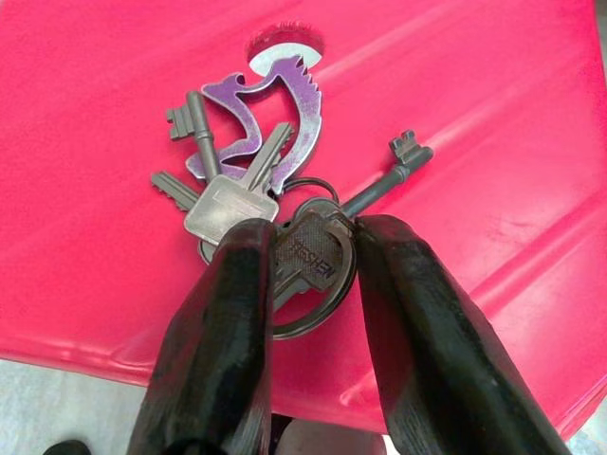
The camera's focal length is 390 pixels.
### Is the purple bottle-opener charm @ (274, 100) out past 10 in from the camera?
no

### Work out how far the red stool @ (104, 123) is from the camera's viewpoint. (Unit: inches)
5.5

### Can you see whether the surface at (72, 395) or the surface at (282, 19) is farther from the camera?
surface at (72, 395)

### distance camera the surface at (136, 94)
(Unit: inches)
5.7

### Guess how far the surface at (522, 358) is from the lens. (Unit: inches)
4.3

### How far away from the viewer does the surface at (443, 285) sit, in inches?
2.5

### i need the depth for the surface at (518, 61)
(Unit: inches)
5.8

